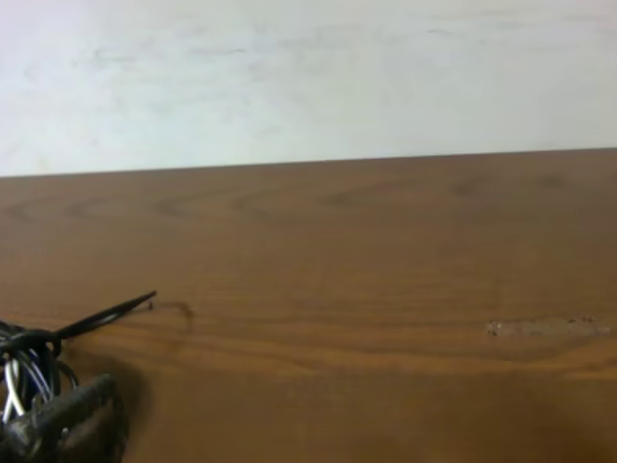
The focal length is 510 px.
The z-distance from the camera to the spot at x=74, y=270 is 51cm.
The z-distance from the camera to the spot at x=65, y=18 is 61cm.
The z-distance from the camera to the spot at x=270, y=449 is 29cm.
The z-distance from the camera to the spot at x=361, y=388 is 32cm.
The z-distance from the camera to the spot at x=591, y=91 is 50cm.
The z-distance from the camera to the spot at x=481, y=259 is 40cm.
